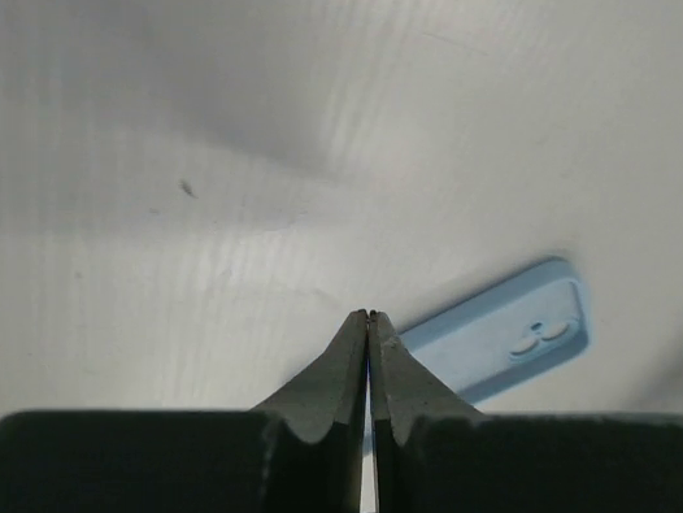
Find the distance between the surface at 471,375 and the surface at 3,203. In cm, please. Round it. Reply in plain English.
The direct distance between the surface at 471,375 and the surface at 3,203 works out to 22cm.

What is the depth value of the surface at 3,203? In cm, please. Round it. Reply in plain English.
The z-distance from the camera to the surface at 3,203 is 15cm.

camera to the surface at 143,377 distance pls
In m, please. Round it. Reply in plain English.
The camera is separated from the surface at 143,377 by 0.21m.

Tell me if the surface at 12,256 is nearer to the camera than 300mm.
yes

